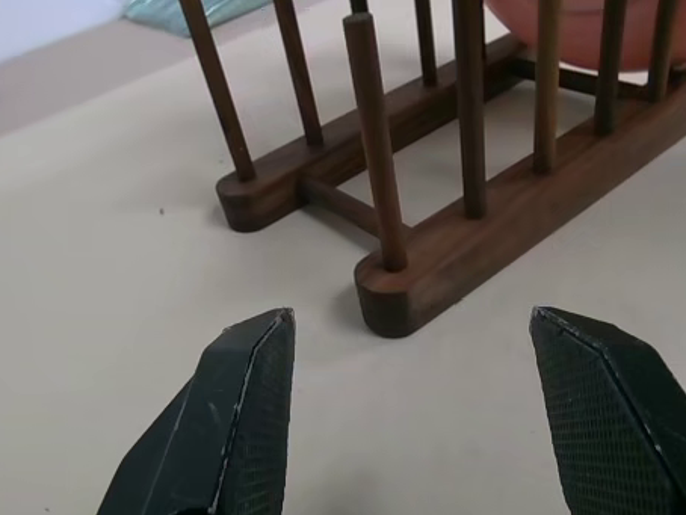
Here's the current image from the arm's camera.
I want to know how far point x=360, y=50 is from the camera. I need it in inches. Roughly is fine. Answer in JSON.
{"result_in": 6}

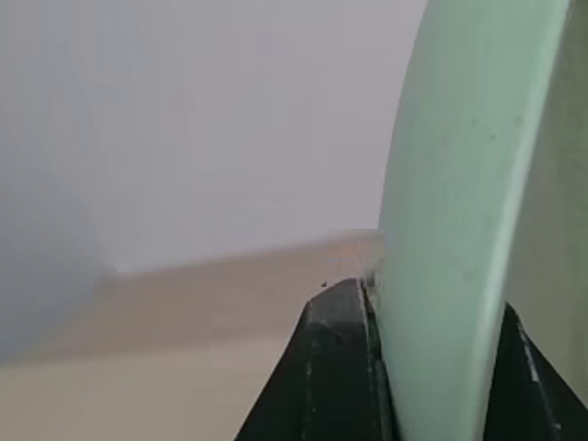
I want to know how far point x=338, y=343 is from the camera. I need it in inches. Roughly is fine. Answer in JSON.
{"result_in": 3}

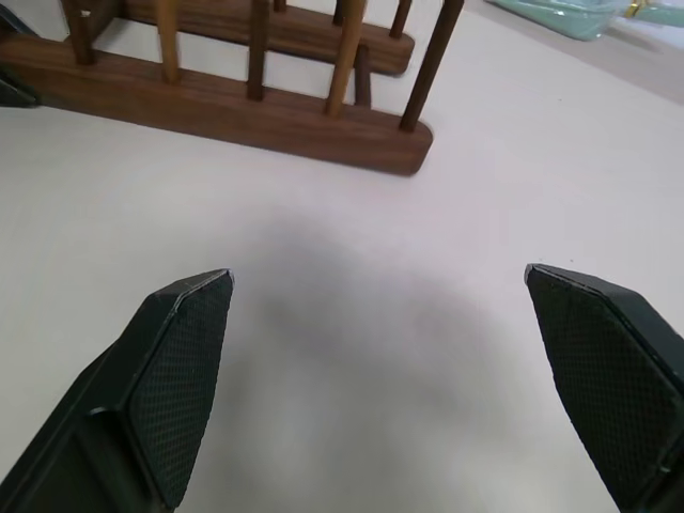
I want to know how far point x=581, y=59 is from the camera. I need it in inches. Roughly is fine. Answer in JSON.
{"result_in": 14}

